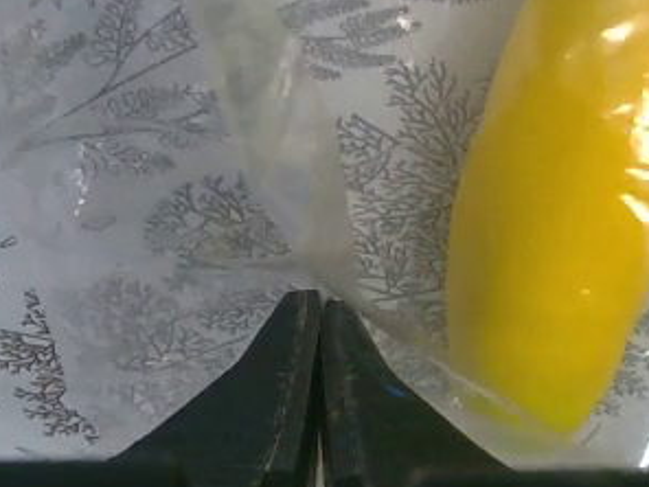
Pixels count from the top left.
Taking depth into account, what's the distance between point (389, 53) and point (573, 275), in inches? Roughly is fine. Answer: around 2 inches
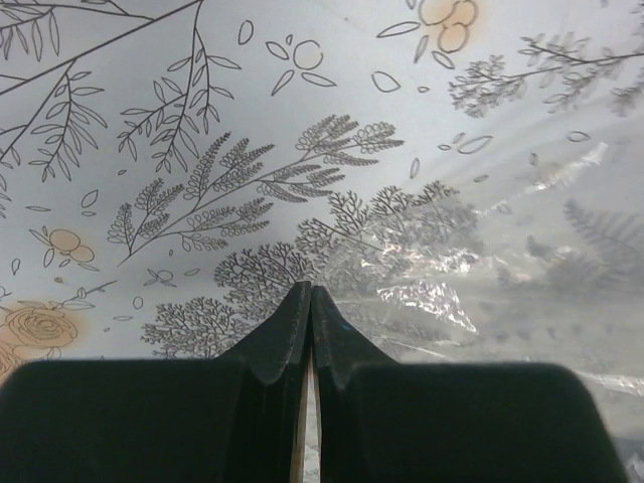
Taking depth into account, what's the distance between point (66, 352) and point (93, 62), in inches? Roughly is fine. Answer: around 5 inches
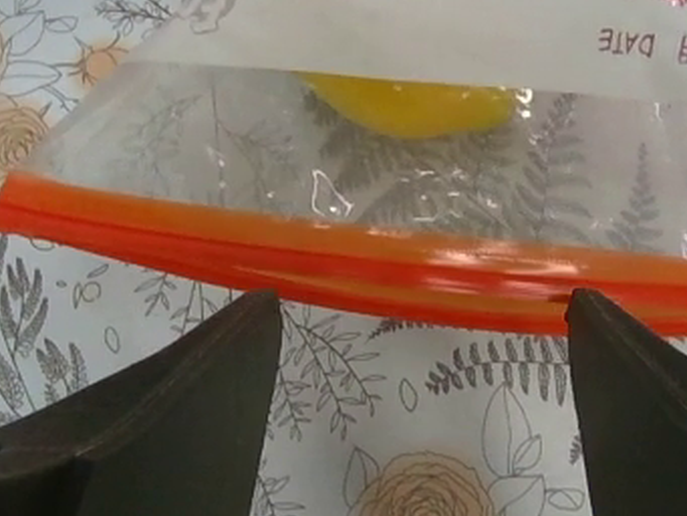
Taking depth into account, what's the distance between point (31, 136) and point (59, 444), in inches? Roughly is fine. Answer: around 8 inches
